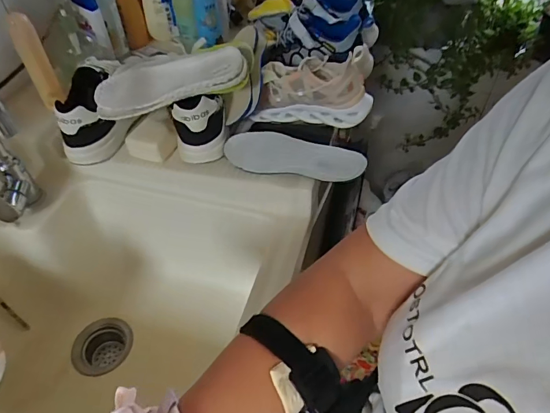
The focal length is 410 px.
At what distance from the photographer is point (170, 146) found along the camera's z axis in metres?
0.727

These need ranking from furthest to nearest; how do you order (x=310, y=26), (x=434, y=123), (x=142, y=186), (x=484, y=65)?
1. (x=434, y=123)
2. (x=484, y=65)
3. (x=310, y=26)
4. (x=142, y=186)

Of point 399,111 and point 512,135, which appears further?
point 399,111

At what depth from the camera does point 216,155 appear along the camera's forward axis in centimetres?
68.1

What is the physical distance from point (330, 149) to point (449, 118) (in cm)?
108.6

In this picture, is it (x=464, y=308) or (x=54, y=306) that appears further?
(x=54, y=306)

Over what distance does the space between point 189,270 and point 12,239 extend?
0.299 meters

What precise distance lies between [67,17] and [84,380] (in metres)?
0.671

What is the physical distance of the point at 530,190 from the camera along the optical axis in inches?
8.77

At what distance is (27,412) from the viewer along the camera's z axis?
0.695m

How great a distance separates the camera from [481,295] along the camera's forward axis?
0.225 metres

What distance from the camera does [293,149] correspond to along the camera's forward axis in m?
0.665

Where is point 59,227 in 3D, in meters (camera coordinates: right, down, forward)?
(-0.369, 0.035, 0.700)

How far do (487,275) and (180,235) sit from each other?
0.597 m

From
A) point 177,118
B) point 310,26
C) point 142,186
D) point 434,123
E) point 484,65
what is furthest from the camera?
point 434,123

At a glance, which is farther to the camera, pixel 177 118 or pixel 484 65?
pixel 484 65

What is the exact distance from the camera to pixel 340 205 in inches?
65.23

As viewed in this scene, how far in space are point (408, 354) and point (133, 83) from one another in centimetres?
58.5

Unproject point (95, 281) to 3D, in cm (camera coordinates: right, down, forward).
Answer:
(-32.7, 13.7, 74.4)

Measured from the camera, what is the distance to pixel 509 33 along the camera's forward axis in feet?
4.288

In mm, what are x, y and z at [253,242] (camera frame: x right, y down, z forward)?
(-38, 63, 724)

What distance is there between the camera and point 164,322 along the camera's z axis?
2.608 feet

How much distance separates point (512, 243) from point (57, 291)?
0.817 metres
